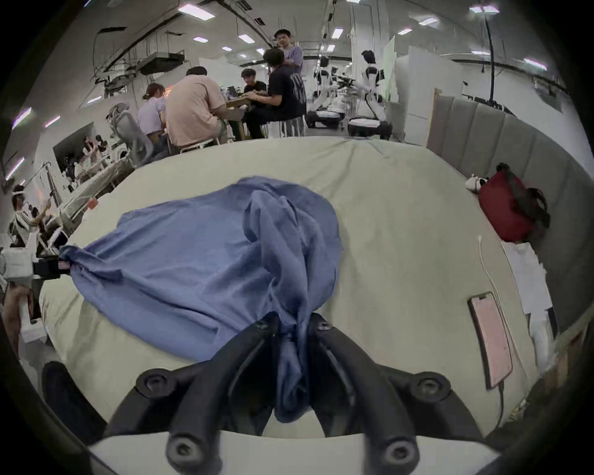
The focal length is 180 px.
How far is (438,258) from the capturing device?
9.71 inches

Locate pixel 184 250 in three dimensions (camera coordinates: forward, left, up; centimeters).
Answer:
(24.5, 18.0, -2.0)

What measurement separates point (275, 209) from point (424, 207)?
14.23 inches

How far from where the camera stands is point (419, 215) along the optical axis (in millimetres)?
330

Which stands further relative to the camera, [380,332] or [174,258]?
[174,258]

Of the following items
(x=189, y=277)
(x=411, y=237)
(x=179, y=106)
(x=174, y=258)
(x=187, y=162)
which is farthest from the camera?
(x=179, y=106)

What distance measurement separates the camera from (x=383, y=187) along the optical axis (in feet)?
1.35

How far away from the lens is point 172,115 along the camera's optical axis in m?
0.90

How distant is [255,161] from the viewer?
1.920 ft

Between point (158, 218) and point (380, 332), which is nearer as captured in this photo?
point (380, 332)

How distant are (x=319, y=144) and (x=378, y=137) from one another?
7.444ft

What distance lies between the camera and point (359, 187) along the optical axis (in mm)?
415

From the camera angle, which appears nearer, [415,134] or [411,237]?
[411,237]

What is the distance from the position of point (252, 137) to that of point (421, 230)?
2.17 metres

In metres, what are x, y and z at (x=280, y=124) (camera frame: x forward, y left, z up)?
(1.919, 0.207, 1.427)

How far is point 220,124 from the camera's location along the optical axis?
4.026 ft

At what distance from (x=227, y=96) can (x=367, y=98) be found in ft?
6.67

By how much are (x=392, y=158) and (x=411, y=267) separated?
526 mm

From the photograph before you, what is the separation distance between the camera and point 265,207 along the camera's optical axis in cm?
22.1

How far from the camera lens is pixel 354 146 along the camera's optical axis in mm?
674

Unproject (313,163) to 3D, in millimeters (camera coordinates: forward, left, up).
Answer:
(535, -54, 241)

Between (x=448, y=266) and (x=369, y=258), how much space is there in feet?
0.51

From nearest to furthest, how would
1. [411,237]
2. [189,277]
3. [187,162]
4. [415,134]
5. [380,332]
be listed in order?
[380,332]
[189,277]
[411,237]
[187,162]
[415,134]
